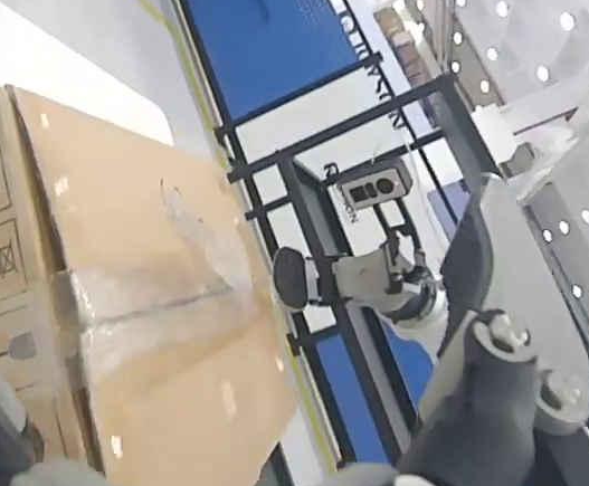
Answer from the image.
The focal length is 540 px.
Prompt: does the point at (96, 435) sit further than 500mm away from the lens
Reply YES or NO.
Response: NO.

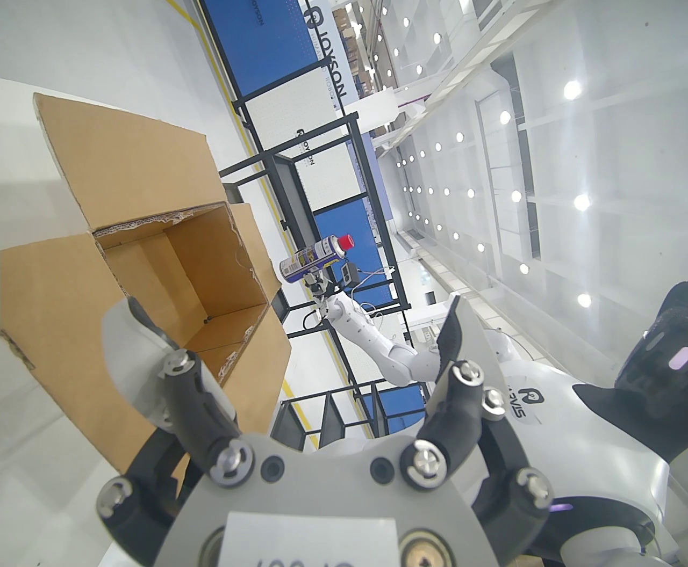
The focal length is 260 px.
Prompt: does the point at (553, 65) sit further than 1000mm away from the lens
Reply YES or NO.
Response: YES.

